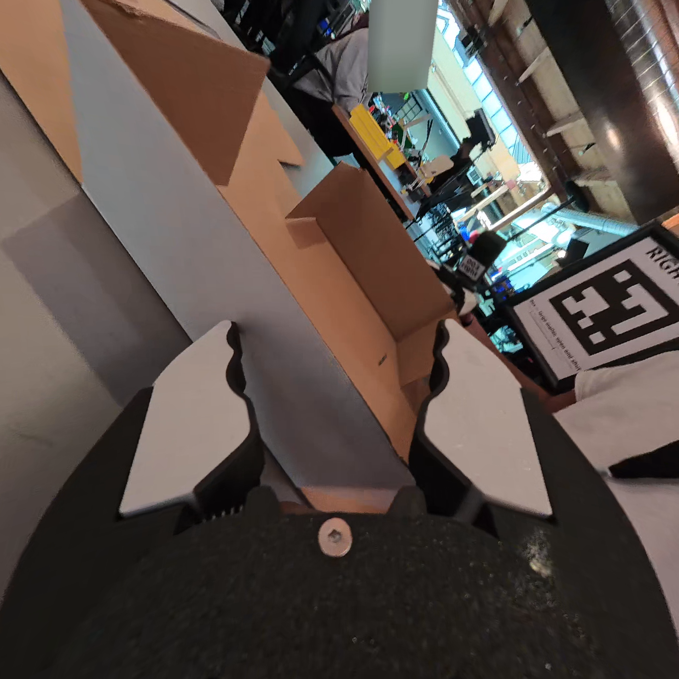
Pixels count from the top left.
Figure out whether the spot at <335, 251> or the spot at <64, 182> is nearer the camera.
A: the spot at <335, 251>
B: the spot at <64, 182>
B: the spot at <64, 182>
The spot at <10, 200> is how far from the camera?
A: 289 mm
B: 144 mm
B: 144 mm
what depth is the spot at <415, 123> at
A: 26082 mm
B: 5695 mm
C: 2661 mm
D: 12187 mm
C: 2661 mm
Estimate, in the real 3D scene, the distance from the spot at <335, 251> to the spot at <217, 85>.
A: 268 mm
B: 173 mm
A: 268 mm
